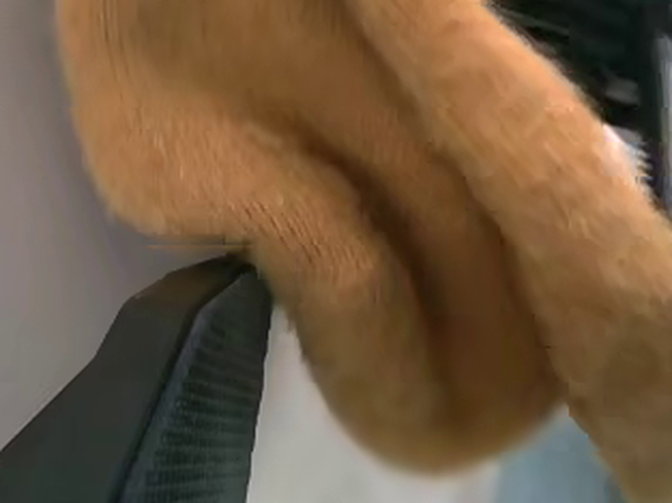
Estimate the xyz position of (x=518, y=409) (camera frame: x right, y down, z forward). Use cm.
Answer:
(2.2, 1.9, 9.9)

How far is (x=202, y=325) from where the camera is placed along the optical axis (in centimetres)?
7.9

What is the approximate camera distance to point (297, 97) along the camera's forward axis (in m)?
0.10

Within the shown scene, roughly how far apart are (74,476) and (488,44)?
56mm

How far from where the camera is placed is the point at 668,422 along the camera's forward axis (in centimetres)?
9.0

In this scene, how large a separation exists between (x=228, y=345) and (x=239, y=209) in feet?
0.05

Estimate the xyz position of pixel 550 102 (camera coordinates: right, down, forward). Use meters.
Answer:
(0.022, -0.015, 0.085)

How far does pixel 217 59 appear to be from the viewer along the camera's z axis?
9.4cm

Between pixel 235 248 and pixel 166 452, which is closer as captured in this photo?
pixel 166 452

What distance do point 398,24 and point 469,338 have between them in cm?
3.7

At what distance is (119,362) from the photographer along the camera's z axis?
76 mm

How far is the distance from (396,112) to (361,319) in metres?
0.02

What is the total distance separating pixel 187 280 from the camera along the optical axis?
8.7cm

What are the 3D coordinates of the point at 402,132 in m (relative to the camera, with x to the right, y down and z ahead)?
(0.008, -0.013, 0.094)

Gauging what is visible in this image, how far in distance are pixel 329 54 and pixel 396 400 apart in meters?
0.04

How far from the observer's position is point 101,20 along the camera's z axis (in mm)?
93

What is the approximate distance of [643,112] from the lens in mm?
164

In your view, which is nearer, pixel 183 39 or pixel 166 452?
pixel 166 452

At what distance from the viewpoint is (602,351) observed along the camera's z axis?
0.286 ft
